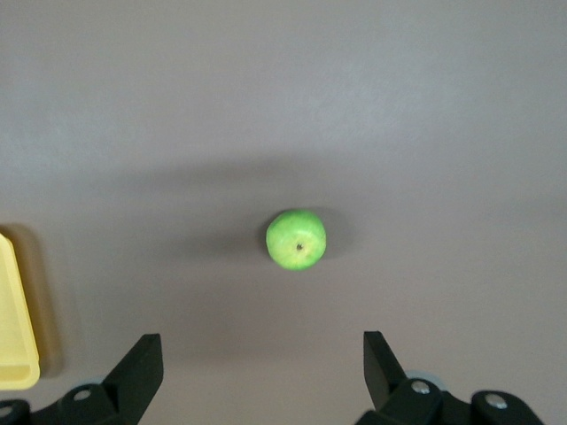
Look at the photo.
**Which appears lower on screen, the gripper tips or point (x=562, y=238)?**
the gripper tips

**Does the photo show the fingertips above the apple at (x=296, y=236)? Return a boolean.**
false

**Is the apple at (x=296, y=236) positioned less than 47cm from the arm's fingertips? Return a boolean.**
true

